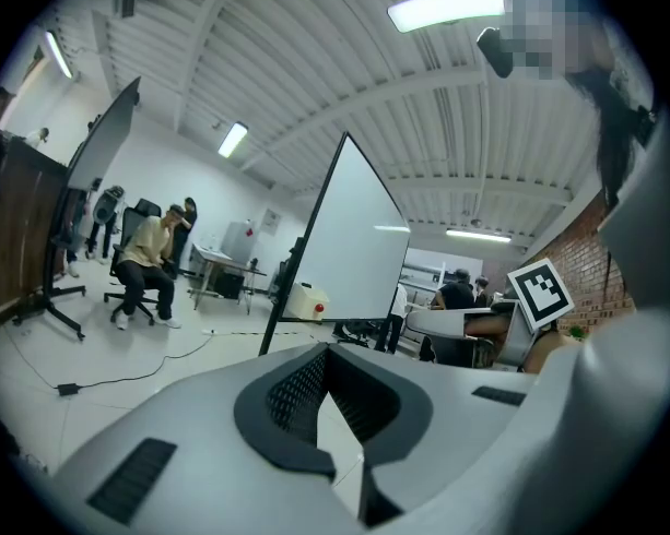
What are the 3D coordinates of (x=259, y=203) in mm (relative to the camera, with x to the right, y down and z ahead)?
(-1826, -1551, 3620)

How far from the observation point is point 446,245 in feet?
11.618

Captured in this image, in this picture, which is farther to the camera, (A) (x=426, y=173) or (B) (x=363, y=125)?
(A) (x=426, y=173)

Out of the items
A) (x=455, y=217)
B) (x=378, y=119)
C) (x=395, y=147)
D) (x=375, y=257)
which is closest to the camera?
(x=375, y=257)

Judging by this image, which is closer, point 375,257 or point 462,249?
point 375,257

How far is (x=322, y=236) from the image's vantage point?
68.5cm

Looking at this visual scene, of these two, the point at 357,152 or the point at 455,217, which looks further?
the point at 455,217

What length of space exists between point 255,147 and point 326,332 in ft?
12.450

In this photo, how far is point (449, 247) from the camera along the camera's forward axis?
3.494 meters

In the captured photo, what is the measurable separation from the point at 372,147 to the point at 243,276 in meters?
3.038

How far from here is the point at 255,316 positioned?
248.9 centimetres

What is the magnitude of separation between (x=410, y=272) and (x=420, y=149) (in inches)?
104.16

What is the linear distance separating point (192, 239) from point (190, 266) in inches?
22.31

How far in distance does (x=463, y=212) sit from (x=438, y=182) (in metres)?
1.056

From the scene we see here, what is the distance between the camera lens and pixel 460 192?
89.11 inches

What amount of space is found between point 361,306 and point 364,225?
508mm

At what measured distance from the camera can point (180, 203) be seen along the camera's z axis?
2349mm

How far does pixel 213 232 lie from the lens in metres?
2.972

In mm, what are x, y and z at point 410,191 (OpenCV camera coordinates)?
(1333, -1330, 2605)

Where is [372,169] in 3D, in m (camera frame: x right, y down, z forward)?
(0.221, -0.574, 0.871)

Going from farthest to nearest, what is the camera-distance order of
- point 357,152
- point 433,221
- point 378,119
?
1. point 433,221
2. point 378,119
3. point 357,152

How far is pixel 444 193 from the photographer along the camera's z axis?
246.2 centimetres

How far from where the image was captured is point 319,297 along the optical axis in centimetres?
59.7
